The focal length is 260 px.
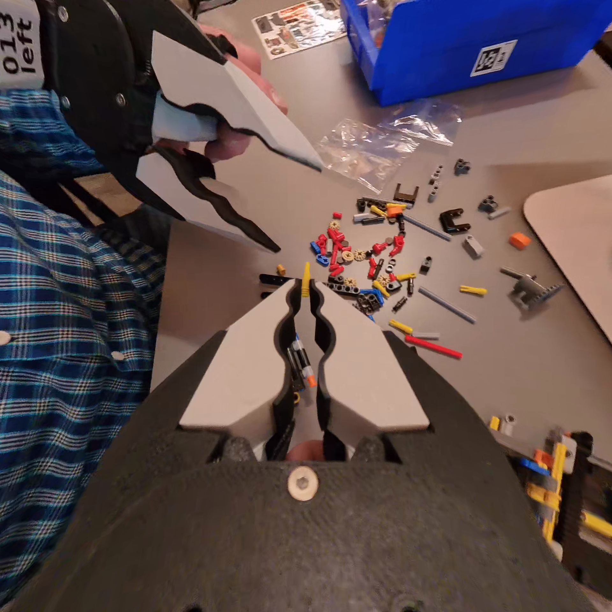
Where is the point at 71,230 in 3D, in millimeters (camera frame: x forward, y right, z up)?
(245, -224, 72)

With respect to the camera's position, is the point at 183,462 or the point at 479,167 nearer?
the point at 183,462

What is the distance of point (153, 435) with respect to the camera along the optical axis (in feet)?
0.200

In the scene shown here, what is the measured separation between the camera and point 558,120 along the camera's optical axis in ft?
1.016

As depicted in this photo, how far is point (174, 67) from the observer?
0.428 feet

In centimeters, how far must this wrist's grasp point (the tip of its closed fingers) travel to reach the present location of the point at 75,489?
25.1

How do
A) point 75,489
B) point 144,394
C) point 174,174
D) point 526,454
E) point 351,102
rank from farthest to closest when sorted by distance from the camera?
point 351,102 → point 144,394 → point 75,489 → point 526,454 → point 174,174

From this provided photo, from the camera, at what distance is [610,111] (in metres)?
0.305

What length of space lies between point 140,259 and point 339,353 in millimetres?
364

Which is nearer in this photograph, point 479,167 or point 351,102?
point 479,167

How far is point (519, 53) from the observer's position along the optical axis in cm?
31.5

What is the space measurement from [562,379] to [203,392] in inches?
10.77

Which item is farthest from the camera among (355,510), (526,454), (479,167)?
(479,167)

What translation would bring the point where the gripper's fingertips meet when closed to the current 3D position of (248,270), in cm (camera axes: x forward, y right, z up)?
(12.8, -6.3, 2.4)

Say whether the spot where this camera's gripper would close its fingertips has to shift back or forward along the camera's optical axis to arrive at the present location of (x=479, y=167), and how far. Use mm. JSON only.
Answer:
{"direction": "forward", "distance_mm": 145}

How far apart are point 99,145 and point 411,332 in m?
0.265

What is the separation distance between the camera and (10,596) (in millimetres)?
200

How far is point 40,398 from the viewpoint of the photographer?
0.581ft

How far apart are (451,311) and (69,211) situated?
63.3cm

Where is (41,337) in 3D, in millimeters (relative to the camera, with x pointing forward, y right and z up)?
(180, -185, -22)

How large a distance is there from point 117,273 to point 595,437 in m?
0.439

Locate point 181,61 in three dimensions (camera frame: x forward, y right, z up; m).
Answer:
(0.128, -0.062, 0.122)

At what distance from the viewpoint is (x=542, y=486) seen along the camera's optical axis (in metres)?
0.160

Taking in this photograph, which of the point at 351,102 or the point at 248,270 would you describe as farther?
the point at 351,102

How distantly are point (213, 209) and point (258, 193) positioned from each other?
0.181 m

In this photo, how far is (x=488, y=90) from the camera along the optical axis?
343mm

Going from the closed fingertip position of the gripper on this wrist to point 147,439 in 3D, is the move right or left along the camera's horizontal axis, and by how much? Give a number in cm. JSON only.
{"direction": "left", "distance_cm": 3.8}
